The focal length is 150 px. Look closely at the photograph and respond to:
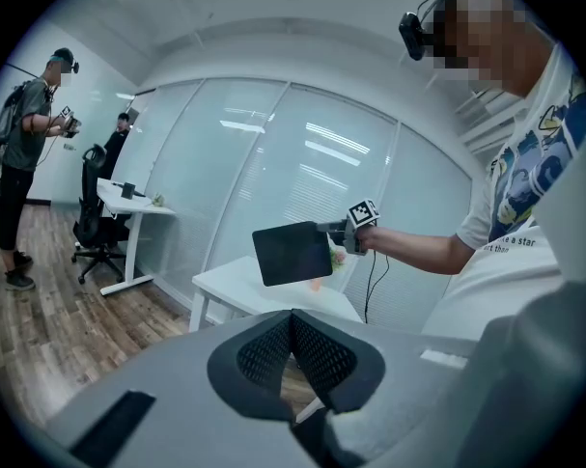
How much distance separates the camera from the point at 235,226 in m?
1.15

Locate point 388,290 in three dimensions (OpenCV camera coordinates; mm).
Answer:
(828, 495, 1088)

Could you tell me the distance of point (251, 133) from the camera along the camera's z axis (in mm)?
1130

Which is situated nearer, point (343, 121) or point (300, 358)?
point (300, 358)

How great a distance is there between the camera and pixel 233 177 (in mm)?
1142

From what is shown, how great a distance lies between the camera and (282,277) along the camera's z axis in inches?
19.18

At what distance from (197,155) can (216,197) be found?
518mm

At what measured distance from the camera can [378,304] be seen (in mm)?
1093

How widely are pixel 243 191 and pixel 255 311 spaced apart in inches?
37.22

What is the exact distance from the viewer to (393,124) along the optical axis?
1.08m

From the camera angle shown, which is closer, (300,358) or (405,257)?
(300,358)

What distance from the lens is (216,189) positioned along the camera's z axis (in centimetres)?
115.4

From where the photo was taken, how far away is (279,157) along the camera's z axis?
1.13 metres

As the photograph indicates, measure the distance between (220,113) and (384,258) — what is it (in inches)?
82.00

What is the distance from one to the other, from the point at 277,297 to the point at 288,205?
710 millimetres

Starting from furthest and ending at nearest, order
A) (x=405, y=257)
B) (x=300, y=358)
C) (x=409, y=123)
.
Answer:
(x=409, y=123)
(x=405, y=257)
(x=300, y=358)

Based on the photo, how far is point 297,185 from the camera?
1.12 meters

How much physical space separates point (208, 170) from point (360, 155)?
1.35 m

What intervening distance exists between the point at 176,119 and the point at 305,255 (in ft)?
7.09

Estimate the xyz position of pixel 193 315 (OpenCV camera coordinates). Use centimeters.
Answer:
(-45.6, 37.3, 54.3)

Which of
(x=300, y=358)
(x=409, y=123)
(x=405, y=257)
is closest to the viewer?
(x=300, y=358)

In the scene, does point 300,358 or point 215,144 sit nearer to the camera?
point 300,358

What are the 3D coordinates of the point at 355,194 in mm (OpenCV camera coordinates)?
(504, -319, 1101)
